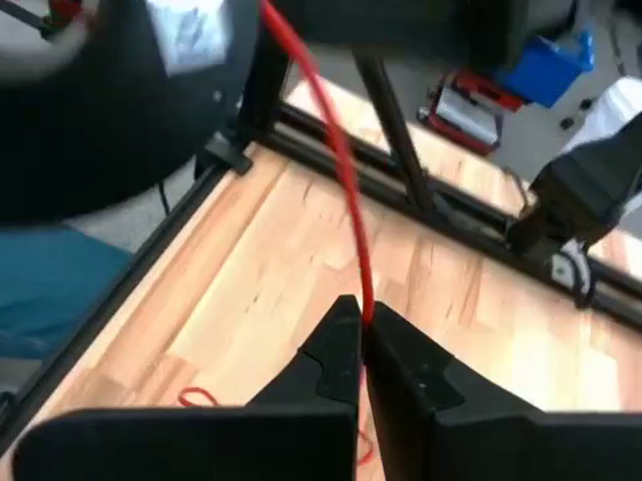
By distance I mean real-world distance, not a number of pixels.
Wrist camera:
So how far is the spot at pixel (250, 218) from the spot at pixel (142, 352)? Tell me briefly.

Close to 0.171 m.

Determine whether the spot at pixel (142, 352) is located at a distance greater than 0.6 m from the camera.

No.

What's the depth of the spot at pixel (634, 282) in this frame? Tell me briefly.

Depth: 0.551 m.

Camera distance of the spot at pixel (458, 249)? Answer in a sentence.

It's roughly 0.519 m from the lens.

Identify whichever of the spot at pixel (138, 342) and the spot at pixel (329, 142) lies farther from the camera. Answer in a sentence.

The spot at pixel (329, 142) is deeper.

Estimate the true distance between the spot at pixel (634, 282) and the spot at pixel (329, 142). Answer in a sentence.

They're about 0.430 m apart.

